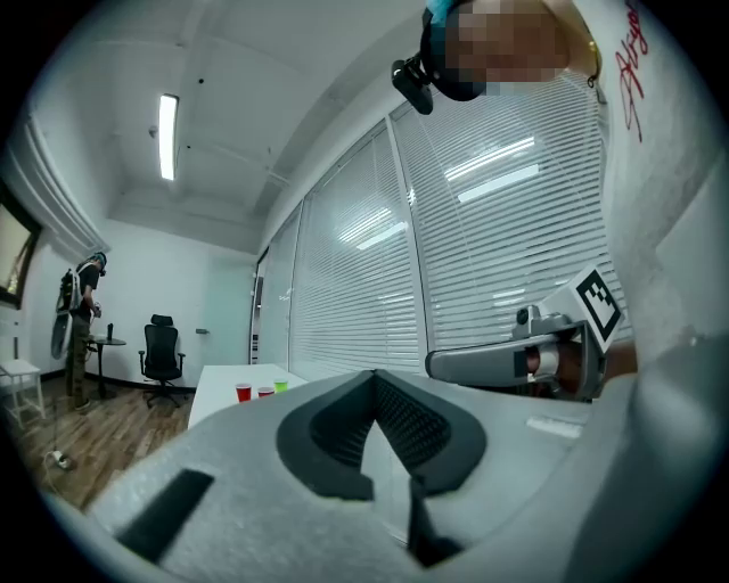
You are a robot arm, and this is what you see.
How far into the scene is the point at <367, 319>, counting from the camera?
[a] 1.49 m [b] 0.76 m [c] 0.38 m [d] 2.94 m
b

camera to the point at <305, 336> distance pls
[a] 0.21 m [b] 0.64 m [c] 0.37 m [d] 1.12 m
d

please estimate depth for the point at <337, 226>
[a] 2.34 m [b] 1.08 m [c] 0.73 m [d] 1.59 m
b

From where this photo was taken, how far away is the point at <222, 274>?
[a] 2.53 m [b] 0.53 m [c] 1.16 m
a

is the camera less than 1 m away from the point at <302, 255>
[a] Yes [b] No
b

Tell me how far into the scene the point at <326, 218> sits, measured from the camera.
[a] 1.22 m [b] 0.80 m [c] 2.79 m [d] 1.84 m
a

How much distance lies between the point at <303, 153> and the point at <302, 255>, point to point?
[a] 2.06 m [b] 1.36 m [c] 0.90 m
a

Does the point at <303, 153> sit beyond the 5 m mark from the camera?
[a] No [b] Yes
a

